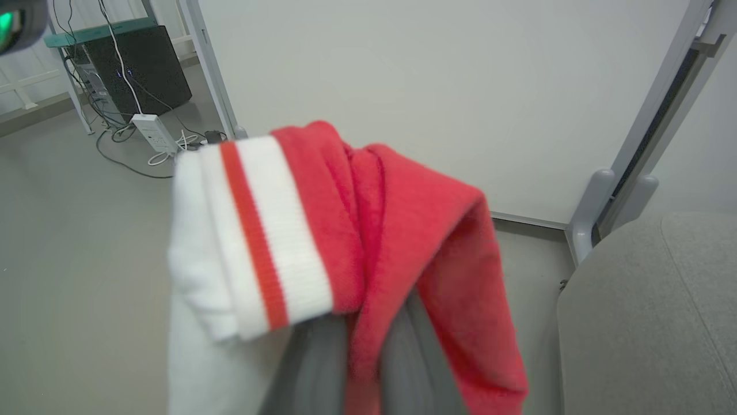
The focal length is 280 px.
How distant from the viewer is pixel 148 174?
1.120 m

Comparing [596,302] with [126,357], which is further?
[126,357]

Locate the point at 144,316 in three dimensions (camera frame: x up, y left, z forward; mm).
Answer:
(-257, 515, 632)

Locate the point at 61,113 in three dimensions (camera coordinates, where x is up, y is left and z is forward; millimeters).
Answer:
(647, 2127, 1836)

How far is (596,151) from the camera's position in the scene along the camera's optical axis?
54.9 cm

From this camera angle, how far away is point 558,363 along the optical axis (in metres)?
0.503

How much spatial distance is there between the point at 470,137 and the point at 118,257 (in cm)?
100.3

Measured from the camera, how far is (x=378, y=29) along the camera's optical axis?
0.556 meters

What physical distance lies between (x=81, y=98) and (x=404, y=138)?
1.999m

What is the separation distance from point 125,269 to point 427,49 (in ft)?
3.086

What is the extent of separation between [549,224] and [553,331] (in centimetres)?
25.9

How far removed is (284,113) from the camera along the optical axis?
0.762m

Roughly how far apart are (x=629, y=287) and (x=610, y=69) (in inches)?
15.24

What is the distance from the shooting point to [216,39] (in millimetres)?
695

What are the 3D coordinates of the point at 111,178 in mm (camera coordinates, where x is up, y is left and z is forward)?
(111, 1051, 1119)

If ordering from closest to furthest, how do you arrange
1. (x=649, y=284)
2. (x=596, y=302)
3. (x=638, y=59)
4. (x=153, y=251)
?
(x=649, y=284) → (x=596, y=302) → (x=638, y=59) → (x=153, y=251)

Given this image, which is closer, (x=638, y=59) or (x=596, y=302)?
(x=596, y=302)

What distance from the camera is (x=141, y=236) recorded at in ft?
2.758

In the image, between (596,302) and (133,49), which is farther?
(133,49)

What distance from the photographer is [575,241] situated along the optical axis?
2.097 feet

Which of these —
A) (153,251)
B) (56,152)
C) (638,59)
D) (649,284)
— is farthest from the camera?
(56,152)

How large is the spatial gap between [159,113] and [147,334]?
60.50 inches

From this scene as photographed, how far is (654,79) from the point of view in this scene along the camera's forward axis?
447 mm
